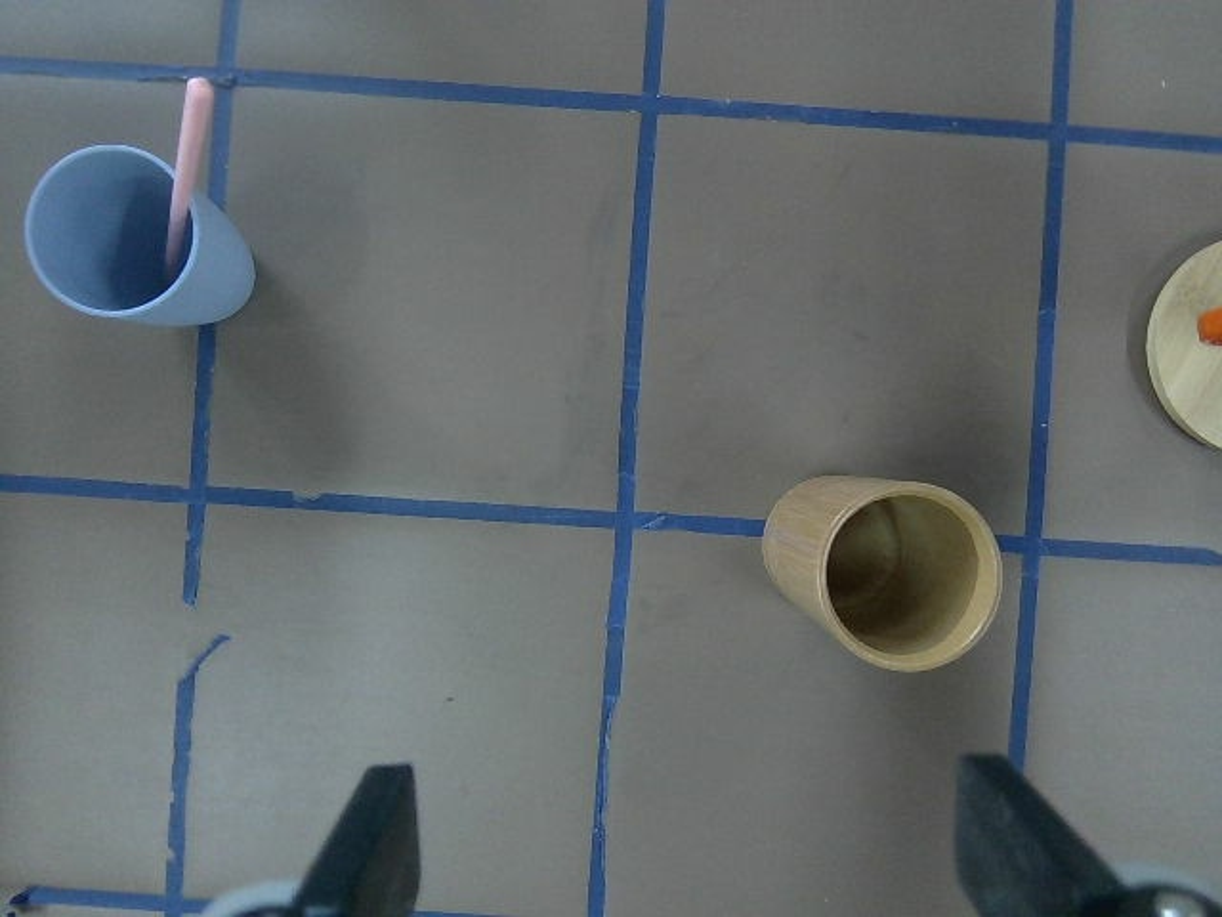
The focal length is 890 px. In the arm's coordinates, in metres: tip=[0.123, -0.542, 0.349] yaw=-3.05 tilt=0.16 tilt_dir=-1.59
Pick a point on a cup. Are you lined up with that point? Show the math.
Cup: pixel (892, 562)
Where the gripper would land: (628, 587)
Error right in the image ~ 0.148 m
Error up in the image ~ 0.012 m
Image right, in the arm's axes = (cos(yaw), sin(yaw)) = (cos(-3.05), sin(-3.05)) = (-0.996, -0.091)
Image up, in the arm's axes = (-sin(yaw), cos(yaw)) = (0.091, -0.996)
Move = error right * image right + error up * image up = 0.148 * (-0.996, -0.091) + 0.012 * (0.091, -0.996) = (-0.146, -0.025) m
New position = tip + move = (0.123, -0.542) + (-0.146, -0.025) = (-0.023, -0.567) m
Distance to move = sqrt((-0.146)**2 + (-0.025)**2) = 0.148 m
Lined up (within 0.02 m)? 0.148 >= 0.02, so no
